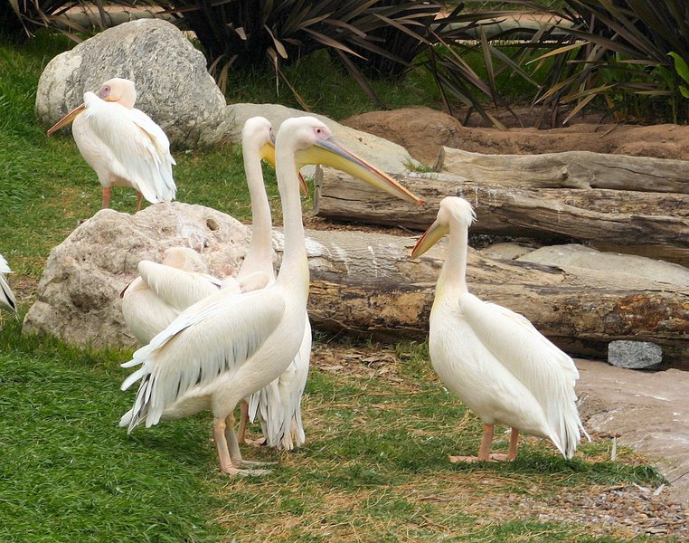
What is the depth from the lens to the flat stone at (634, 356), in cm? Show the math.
Opposite edges: (607, 353), (663, 356)
True span across the view ~ 31.4 cm
Span in the image = sqrt((663 - 607)**2 + (356 - 353)**2) = 56 px
Focal length ~ 2110 px
Depth = focal length * true span / span in the image = 2110 * 31.4 / 56 = 1183.1 cm
